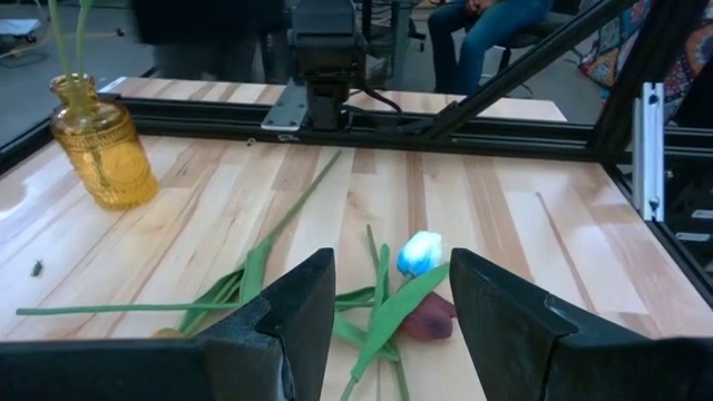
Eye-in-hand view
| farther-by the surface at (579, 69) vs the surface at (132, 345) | 293.7 cm |
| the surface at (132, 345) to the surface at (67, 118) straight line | 39.0 cm |
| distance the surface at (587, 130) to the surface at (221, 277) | 48.8 cm |
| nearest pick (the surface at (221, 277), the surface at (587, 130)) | The surface at (221, 277) |
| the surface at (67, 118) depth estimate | 32.5 cm |
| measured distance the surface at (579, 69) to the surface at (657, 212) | 319.9 cm |
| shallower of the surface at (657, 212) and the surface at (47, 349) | The surface at (47, 349) |
